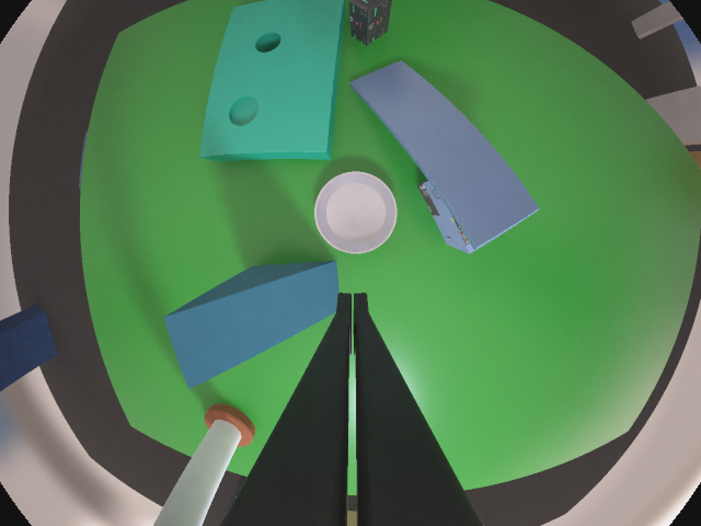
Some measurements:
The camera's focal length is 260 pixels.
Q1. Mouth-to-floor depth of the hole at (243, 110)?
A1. About 0.3 inches.

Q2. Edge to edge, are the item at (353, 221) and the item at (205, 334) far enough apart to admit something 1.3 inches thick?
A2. No.

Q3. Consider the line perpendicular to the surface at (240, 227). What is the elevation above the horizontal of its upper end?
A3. About 90°.

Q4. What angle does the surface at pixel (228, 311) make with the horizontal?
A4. About 58°.

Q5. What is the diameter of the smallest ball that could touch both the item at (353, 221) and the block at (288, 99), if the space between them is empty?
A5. About 0.8 inches.

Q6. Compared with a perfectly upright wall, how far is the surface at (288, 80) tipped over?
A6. About 90°.

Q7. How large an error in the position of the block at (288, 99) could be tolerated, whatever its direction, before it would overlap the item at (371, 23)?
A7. About 0.4 inches.

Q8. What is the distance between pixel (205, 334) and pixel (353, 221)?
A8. About 7.1 inches.

